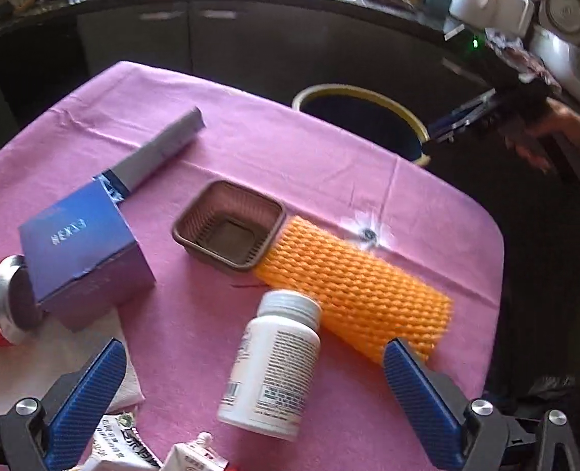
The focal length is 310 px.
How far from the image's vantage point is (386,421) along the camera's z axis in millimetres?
179

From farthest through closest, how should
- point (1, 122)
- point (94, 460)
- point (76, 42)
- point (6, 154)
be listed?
point (1, 122) > point (76, 42) > point (6, 154) > point (94, 460)

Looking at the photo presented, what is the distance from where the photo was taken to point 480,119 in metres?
0.244

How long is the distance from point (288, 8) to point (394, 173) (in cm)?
54.8

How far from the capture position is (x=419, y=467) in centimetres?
16.0

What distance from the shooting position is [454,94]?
670 millimetres

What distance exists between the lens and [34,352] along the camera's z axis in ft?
0.517

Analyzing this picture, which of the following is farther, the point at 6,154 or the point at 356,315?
the point at 6,154

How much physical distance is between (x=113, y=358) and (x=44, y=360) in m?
0.137

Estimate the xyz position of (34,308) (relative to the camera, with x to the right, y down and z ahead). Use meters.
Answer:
(-0.182, 0.051, 0.165)

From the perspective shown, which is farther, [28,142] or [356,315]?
[28,142]

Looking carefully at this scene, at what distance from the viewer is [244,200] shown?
0.248 meters

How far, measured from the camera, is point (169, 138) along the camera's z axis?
0.274 m

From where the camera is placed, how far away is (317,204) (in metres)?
0.279

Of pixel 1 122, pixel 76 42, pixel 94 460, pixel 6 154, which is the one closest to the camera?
pixel 94 460

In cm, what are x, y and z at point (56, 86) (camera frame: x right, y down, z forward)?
(-85.1, -58.8, 83.8)

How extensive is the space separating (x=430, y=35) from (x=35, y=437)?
83.7 cm

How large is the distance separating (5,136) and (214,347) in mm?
1802

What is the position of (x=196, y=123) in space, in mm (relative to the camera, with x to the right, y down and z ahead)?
(-91, -114, 291)

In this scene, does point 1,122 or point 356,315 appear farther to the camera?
point 1,122

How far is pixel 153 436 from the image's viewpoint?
153mm

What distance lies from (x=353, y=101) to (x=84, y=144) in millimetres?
447

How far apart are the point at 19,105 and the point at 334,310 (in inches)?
60.88
